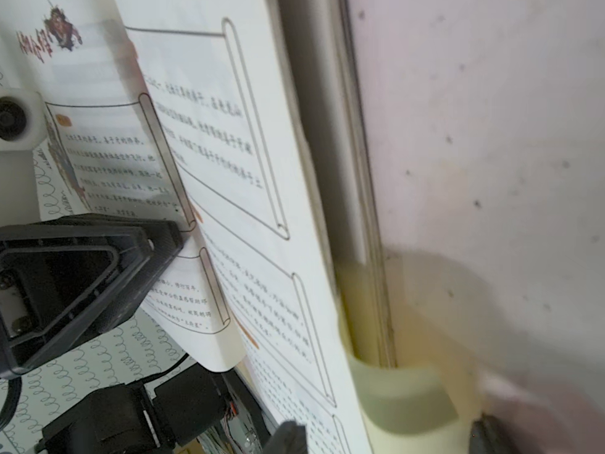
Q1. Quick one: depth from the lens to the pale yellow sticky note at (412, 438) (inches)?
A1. roughly 3.6 in

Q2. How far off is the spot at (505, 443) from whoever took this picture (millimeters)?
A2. roughly 79 mm

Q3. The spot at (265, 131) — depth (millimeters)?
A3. roughly 104 mm

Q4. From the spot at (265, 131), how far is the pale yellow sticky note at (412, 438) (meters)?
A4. roughly 0.075 m

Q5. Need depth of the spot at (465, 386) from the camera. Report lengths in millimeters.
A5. roughly 95 mm

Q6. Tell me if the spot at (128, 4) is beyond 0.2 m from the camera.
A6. no

